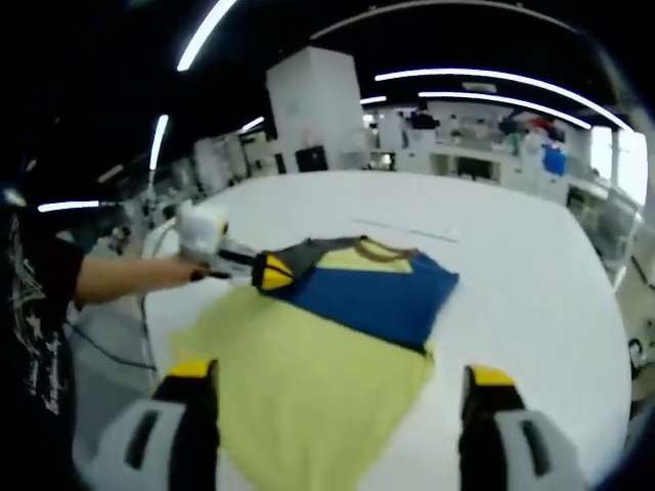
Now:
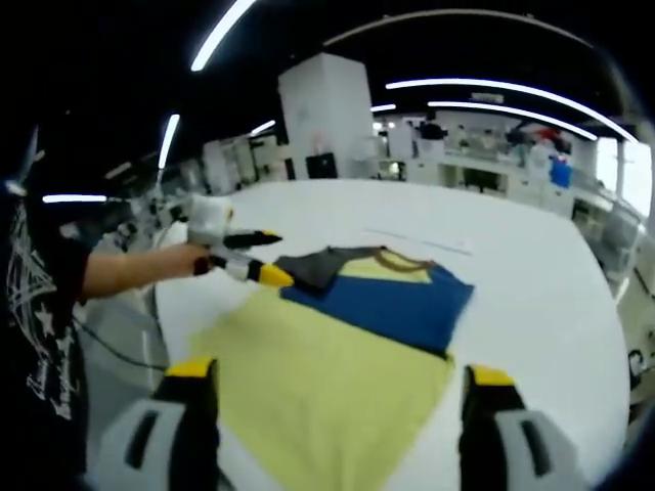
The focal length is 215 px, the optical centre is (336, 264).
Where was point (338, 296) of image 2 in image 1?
[315, 289]
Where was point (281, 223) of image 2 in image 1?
[267, 218]
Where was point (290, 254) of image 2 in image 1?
[271, 248]
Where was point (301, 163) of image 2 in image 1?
[291, 157]
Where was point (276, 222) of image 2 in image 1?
[262, 217]
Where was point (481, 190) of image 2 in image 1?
[473, 179]
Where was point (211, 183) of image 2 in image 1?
[203, 181]
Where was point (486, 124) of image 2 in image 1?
[478, 113]
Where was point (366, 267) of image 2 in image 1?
[345, 258]
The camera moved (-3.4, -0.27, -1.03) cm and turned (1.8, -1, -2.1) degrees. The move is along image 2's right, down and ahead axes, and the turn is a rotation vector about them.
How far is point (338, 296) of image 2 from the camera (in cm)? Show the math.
In image 1: (315, 289)
Lens distortion: small
Corrected for the turn = (315, 289) rotated by (-1.8, 1, 2.1) degrees = (318, 295)
Parallax in x = 318 - 338 = -20 px
Pixels from centre = 318 - 336 = -18 px
Depth = (focal length * move right - pixels from centre * move ahead) / parallax = (215 * (-3.4) - (-18) * (-1.03)) / (-20) = (-731 - 18.54) / (-20) = -749.54 / (-20) = 37.5 cm
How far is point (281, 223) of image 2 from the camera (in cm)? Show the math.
In image 1: (267, 218)
Lens distortion: small
Corrected for the turn = (267, 218) rotated by (-1.8, 1, 2.1) degrees = (273, 223)
Parallax in x = 273 - 281 = -8 px, too small to triangulate
Depth ~ 75.4 cm
